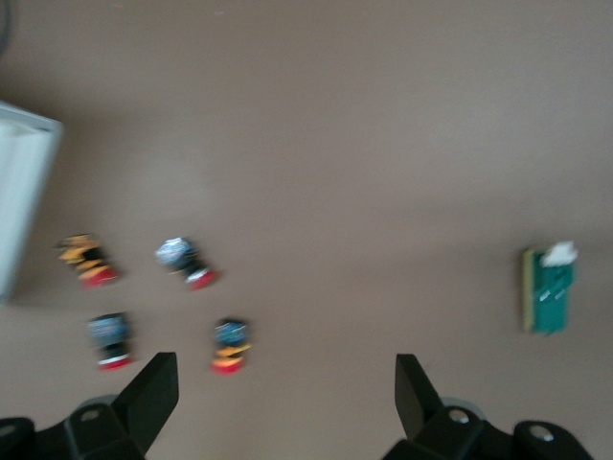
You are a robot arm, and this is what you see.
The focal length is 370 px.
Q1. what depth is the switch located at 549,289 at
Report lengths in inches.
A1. ~20.8 inches

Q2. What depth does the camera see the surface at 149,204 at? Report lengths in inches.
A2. ~21.2 inches

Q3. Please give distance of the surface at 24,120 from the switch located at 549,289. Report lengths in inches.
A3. ~29.1 inches

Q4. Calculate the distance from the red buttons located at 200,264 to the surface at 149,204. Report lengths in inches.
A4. ~4.6 inches

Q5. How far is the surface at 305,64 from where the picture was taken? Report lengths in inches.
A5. ~20.5 inches

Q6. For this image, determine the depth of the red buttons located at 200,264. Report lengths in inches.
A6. ~21.0 inches

